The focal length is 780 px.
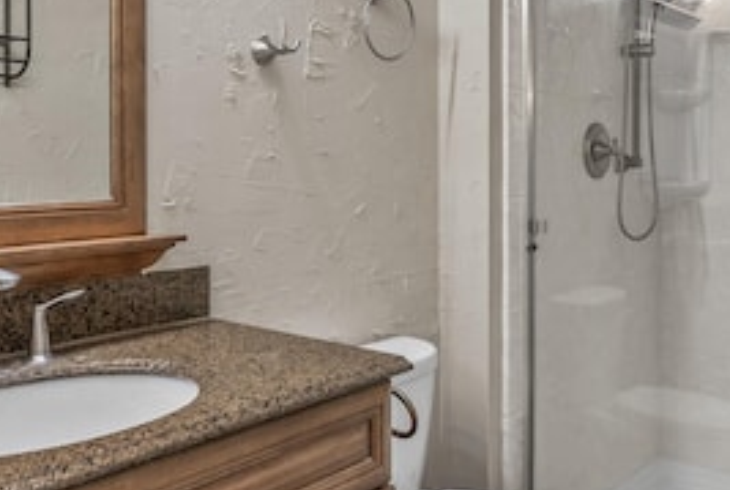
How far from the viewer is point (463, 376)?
7.31 ft

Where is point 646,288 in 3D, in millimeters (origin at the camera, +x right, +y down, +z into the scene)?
(956, 145, 2558)

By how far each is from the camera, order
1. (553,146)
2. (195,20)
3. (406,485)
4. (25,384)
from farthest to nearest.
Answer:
(553,146) > (406,485) > (195,20) > (25,384)

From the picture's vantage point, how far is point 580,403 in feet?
7.84

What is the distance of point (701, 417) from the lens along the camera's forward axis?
99.2 inches

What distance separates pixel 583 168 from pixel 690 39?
0.55 meters

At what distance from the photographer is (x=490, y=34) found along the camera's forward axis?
2.07m

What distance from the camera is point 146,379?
51.7 inches

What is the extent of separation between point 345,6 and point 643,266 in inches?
53.2

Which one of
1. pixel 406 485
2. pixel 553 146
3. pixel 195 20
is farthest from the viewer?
pixel 553 146

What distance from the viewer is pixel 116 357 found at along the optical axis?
54.1 inches

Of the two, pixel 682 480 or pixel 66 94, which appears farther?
pixel 682 480

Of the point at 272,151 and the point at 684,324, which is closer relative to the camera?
the point at 272,151

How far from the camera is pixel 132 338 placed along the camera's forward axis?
4.96ft

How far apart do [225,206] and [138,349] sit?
38cm

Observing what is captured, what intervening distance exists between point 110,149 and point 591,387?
162 centimetres

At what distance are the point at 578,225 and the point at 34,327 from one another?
1547 millimetres

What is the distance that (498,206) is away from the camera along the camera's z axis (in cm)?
216

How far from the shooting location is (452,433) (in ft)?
7.44

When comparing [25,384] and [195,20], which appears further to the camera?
[195,20]

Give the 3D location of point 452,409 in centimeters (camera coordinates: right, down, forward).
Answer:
(26, 46, 226)

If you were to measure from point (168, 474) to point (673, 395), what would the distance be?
204cm

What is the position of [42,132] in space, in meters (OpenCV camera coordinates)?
(-0.55, -0.20, 1.42)
